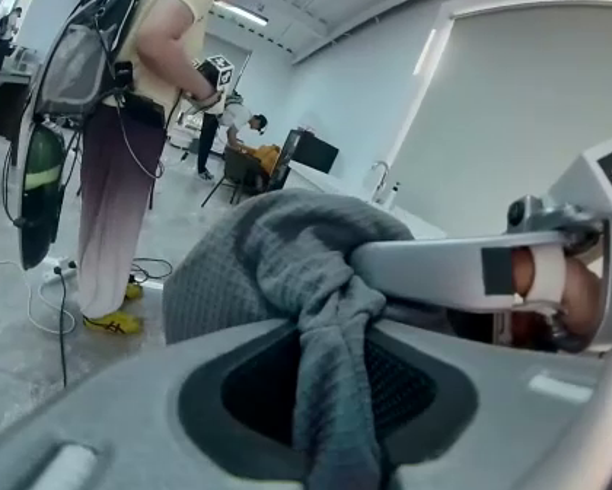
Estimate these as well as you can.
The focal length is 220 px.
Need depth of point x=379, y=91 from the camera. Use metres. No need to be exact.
about 1.54 metres

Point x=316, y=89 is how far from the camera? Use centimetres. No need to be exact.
about 269 centimetres

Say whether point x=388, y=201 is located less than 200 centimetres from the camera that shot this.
yes

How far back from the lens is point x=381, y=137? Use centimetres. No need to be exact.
about 147 centimetres

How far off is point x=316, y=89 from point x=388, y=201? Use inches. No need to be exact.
about 97 inches

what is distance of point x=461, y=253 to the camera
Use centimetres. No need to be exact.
about 7 centimetres

